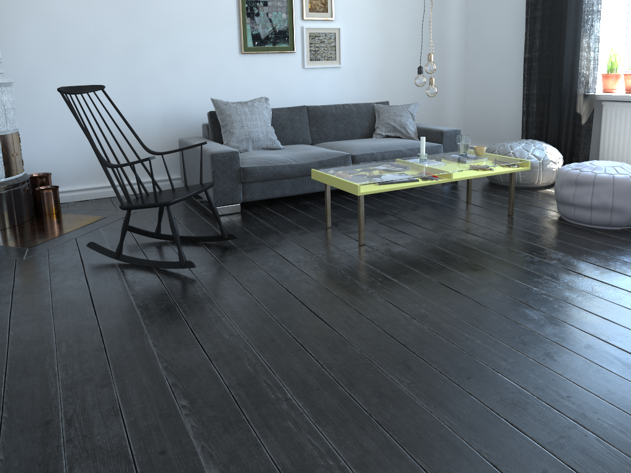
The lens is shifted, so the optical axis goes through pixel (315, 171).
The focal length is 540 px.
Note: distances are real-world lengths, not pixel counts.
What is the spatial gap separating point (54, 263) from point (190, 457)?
1.99 m

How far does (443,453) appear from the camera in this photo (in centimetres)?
153

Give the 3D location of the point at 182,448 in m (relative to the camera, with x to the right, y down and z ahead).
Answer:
(-0.39, 0.80, 1.58)

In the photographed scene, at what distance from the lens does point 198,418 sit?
1707 millimetres

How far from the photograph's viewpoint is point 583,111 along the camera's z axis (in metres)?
4.84

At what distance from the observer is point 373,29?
5723 millimetres

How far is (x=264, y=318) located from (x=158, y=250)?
1.19 m

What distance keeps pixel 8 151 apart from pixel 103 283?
1694 millimetres

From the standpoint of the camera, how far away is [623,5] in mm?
5074

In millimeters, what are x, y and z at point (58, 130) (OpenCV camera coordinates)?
(-2135, -340, 4504)

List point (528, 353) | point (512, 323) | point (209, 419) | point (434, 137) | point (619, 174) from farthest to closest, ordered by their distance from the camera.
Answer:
point (434, 137) → point (619, 174) → point (512, 323) → point (528, 353) → point (209, 419)

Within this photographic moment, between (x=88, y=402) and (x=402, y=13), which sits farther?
(x=402, y=13)

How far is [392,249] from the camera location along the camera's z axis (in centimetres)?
321

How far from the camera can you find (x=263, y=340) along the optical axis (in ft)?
7.16

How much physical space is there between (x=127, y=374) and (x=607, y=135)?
453 centimetres

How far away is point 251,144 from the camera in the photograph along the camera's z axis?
14.9 feet

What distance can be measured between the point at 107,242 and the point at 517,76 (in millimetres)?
4339

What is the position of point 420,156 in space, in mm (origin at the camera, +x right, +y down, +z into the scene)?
(745, -107, 3845)

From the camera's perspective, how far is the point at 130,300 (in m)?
2.60

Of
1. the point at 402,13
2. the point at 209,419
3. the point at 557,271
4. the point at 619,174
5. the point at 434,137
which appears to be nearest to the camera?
the point at 209,419

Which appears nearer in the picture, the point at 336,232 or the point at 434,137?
the point at 336,232

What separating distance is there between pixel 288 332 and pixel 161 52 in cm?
330

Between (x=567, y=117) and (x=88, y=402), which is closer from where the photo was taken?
(x=88, y=402)
